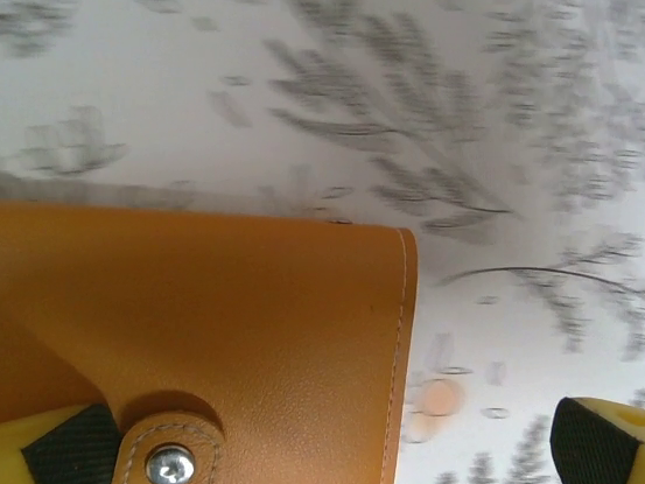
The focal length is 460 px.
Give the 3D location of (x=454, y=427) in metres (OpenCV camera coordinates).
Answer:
(0.037, 0.052, 0.125)

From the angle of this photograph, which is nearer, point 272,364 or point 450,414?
point 272,364

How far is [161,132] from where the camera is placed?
95 millimetres

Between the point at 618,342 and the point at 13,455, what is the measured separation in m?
0.15

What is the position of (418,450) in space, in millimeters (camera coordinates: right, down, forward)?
(26, 58, 123)

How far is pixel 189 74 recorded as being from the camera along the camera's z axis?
95mm

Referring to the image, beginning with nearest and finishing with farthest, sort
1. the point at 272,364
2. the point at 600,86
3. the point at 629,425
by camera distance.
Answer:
the point at 629,425 → the point at 272,364 → the point at 600,86

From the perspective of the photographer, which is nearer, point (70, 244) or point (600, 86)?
point (70, 244)

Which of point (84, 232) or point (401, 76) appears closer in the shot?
point (84, 232)

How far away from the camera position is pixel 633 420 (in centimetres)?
7.7

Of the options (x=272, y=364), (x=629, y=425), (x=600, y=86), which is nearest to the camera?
(x=629, y=425)

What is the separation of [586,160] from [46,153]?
12.9 centimetres

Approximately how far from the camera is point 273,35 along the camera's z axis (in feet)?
0.32

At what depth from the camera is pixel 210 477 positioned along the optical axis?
0.10 metres

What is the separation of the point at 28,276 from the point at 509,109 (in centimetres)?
11.2

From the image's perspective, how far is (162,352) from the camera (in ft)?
0.29

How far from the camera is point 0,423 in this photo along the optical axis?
0.08 metres

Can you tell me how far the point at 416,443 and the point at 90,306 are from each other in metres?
0.09

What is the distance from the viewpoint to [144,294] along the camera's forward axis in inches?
3.46

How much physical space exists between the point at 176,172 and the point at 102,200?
0.02 meters

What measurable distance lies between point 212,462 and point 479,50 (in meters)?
0.11

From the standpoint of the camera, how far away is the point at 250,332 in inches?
3.71

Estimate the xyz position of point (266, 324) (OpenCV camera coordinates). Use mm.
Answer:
(-12, 17, 95)
